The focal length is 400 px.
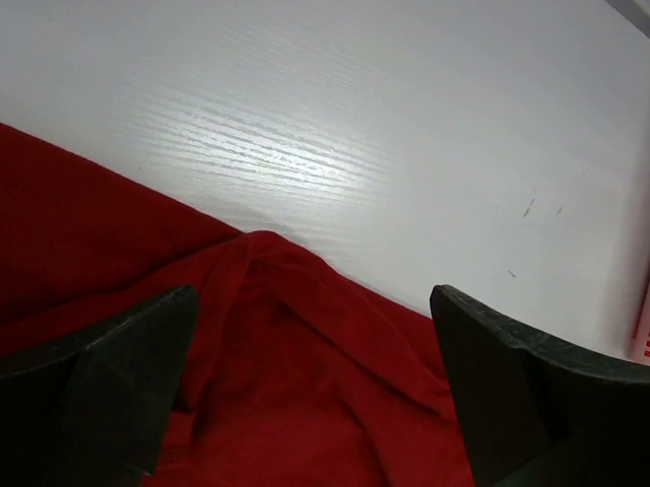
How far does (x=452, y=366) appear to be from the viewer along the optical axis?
128 millimetres

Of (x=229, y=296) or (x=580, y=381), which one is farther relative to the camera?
(x=229, y=296)

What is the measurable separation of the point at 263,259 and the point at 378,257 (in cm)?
8.2

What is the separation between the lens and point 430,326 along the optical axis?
26.8cm

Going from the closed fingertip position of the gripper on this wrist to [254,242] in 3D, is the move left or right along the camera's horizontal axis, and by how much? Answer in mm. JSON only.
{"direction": "left", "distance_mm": 28}

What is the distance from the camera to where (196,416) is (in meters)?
0.18

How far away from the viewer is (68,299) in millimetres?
163

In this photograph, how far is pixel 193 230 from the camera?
18.6 cm

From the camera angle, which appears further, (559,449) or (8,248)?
(8,248)

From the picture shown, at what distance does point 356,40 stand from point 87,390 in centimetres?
21.2

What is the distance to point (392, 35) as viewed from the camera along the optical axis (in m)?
0.23

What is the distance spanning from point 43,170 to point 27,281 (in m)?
0.04

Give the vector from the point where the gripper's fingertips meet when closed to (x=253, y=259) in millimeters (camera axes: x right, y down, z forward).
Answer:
(-30, -11, 43)

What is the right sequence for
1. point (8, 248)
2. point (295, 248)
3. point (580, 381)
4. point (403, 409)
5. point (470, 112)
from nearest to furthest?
point (580, 381)
point (8, 248)
point (295, 248)
point (403, 409)
point (470, 112)

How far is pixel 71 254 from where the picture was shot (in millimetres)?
162

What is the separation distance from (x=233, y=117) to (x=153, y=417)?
0.451 feet

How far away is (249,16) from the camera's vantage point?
190 mm

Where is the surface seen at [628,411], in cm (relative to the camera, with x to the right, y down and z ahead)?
(4.1, 2.2, 5.3)

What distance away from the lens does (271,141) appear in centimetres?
20.4

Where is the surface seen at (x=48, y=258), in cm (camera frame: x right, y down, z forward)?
(-11.3, 0.4, 15.8)

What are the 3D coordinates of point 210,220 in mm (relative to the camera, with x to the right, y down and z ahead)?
(-56, -14, 189)

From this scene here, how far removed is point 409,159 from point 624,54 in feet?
0.88

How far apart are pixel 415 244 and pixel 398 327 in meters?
0.06

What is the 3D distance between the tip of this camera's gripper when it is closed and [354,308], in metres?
0.07

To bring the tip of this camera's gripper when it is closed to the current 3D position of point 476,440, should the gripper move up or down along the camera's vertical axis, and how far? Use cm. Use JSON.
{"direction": "down", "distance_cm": 3.6}

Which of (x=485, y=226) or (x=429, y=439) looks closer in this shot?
(x=429, y=439)

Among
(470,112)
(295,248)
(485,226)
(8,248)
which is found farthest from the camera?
(485,226)
